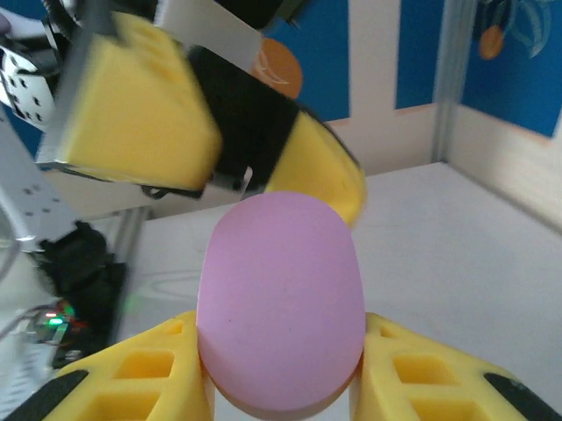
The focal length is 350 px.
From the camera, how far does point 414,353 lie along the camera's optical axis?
0.070m

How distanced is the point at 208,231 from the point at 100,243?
238 mm

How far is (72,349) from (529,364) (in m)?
0.565

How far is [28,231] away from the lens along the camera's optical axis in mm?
404

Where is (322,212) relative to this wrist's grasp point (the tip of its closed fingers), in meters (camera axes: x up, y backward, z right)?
(0.033, -0.001, 0.011)

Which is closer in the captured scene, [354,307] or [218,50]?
[354,307]

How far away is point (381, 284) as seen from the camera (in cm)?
51.4

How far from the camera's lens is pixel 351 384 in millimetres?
65

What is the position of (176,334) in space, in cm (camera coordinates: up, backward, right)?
(-2.8, -7.8, -2.3)

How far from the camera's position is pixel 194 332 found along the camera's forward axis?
0.257ft

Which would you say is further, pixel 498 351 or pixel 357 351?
pixel 498 351

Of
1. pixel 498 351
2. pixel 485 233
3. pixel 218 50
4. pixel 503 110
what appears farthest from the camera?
pixel 503 110

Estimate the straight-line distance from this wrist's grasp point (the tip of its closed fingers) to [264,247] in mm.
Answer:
26

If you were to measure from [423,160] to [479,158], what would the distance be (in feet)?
0.499

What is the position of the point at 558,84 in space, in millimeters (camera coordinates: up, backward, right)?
(202, -548, 448)

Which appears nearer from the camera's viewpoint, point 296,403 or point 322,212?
point 296,403

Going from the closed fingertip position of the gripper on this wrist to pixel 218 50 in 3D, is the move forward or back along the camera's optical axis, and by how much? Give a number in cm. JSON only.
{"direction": "forward", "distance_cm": 7.1}

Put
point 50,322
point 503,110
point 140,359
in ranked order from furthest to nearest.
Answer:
point 503,110 > point 50,322 > point 140,359

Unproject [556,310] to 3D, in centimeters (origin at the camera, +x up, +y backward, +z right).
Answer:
(-12.9, -44.1, 35.8)

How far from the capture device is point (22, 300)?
0.569m

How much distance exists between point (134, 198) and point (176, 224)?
14.7cm

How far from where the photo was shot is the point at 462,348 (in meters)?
0.409

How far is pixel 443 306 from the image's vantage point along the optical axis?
46.5 cm

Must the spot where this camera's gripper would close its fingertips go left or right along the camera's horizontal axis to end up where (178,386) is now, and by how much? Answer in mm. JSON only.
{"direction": "left", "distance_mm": 18}

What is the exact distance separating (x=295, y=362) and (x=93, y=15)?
10.3 cm

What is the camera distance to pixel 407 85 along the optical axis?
2.540 ft

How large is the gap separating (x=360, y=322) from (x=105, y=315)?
53.5 cm
